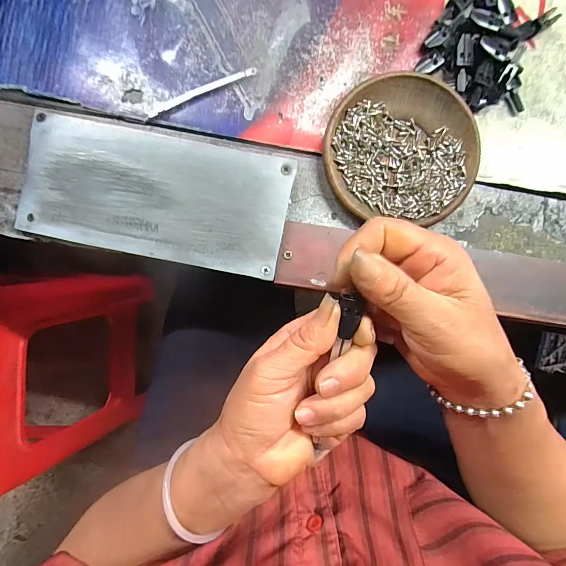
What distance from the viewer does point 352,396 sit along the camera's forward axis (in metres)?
0.197

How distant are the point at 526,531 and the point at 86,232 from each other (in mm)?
385

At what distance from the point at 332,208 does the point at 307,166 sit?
0.039 meters

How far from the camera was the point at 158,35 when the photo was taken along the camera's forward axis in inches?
10.90

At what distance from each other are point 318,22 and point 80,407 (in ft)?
3.064

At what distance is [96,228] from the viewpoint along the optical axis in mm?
265

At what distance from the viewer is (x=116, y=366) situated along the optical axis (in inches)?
28.75

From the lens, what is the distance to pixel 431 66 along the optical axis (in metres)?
0.274

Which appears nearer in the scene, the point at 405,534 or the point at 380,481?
the point at 405,534

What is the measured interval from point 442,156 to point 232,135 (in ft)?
0.538

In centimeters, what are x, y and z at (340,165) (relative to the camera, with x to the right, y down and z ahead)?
(4.4, -8.9, 26.7)

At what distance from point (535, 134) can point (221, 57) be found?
259mm

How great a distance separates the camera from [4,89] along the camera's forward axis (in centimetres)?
27.0

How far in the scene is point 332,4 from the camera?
0.281 meters

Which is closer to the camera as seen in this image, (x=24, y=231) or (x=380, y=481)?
(x=24, y=231)

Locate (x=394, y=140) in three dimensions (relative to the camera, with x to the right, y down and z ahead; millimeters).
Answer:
(86, -111, 273)

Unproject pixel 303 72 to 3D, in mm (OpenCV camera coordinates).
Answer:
(16, -168, 280)

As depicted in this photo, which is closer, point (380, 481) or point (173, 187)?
point (173, 187)

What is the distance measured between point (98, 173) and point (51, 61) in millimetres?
99

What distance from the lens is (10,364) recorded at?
472mm

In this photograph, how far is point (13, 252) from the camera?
796mm
